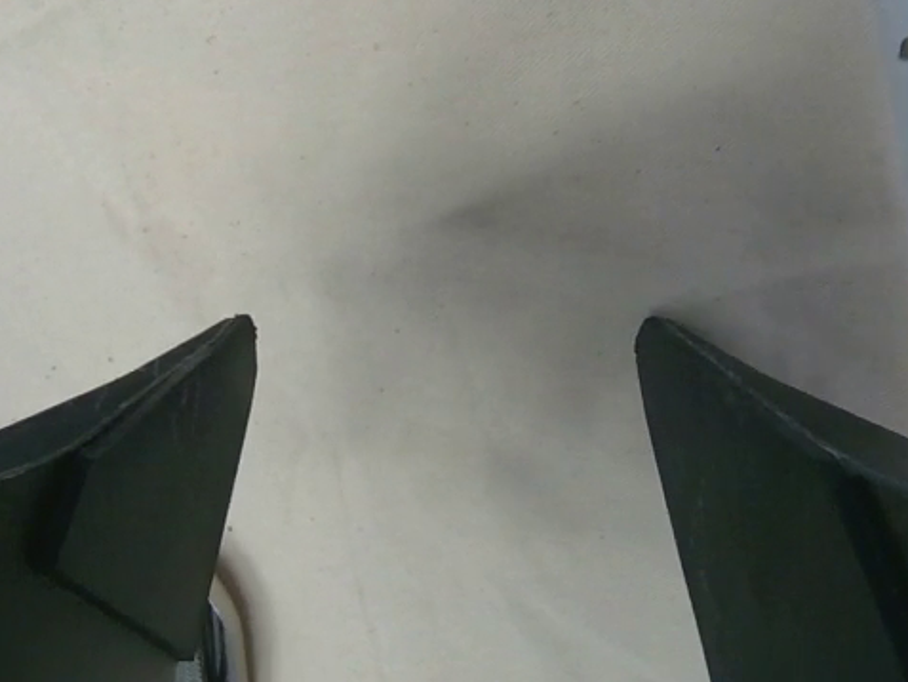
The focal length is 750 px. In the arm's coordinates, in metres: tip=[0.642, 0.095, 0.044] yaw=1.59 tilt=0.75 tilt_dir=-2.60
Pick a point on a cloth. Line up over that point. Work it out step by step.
Cloth: pixel (490, 73)
Going straight down, the gripper lands at: (487, 304)
Offset right in the image ≈ 0.001 m
Offset up in the image ≈ 0.050 m
Image right, in the arm's axes = (cos(yaw), sin(yaw)) = (cos(1.59), sin(1.59)) = (-0.019, 1.000)
Image up, in the arm's axes = (-sin(yaw), cos(yaw)) = (-1.000, -0.019)
Move = offset right * image right + offset up * image up = 0.001 * (-0.019, 1.000) + 0.050 * (-1.000, -0.019) = (-0.050, 0.000) m
Target = tip + move = (0.642, 0.095) + (-0.050, 0.000) = (0.592, 0.095) m
Distance to move = sqrt((-0.050)^2 + 0.000^2) = 0.050 m
Lined up before moving (within 0.02 m)? 0.050 >= 0.02, so no
